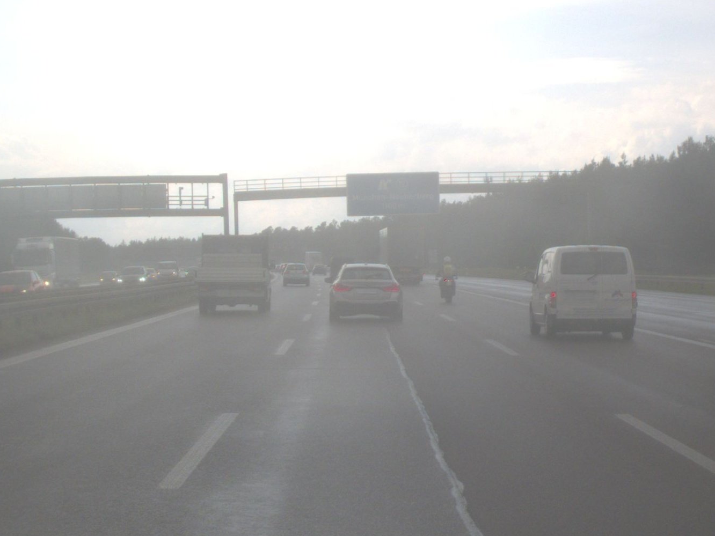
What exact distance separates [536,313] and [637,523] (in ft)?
76.2

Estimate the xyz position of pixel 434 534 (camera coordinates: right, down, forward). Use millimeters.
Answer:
(438, 1506, 10442)

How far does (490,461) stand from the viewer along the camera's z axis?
13.9 metres

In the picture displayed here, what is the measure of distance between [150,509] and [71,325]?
27.3 metres

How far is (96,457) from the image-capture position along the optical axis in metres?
14.3

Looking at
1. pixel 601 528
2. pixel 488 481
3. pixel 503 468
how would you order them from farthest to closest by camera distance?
1. pixel 503 468
2. pixel 488 481
3. pixel 601 528

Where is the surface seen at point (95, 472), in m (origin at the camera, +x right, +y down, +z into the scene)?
(-1.92, 1.49, 13.49)

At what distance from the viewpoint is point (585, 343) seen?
111 ft

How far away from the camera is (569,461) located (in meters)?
14.3

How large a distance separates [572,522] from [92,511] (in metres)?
2.97

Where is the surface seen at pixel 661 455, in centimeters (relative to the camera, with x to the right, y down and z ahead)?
(241, 148, 1455)

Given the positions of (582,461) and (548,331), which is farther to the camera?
(548,331)

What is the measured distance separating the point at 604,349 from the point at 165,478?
21.9 meters

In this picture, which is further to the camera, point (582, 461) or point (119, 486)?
point (582, 461)

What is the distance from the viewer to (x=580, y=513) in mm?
11155

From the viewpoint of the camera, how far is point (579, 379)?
111ft

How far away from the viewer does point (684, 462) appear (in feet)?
46.8

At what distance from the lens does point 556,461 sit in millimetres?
14190

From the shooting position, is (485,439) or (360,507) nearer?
(360,507)

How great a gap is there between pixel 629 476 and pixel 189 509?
11.5 ft

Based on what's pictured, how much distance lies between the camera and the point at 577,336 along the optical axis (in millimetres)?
34065

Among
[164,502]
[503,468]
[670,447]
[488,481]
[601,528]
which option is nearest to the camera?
[601,528]

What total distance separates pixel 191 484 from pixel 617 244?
72.3ft
